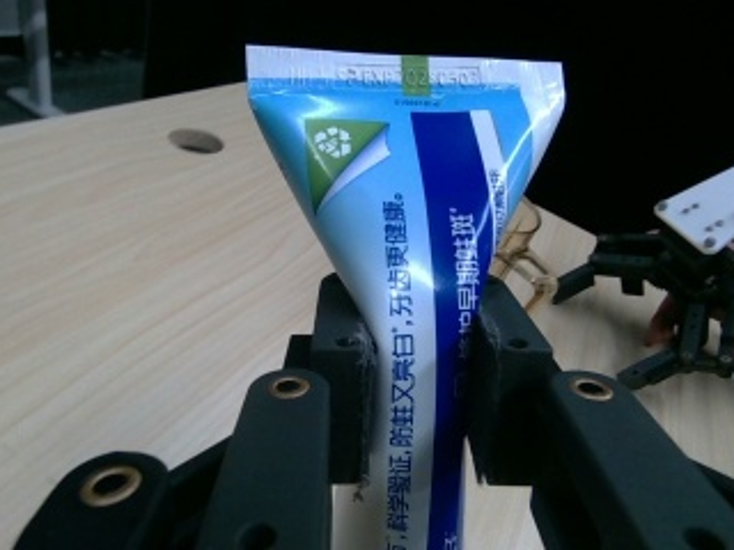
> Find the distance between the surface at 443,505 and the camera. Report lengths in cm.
9.2cm
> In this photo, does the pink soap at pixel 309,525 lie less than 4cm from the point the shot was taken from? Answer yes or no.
Pink soap not visible
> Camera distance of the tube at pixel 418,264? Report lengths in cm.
8.5cm
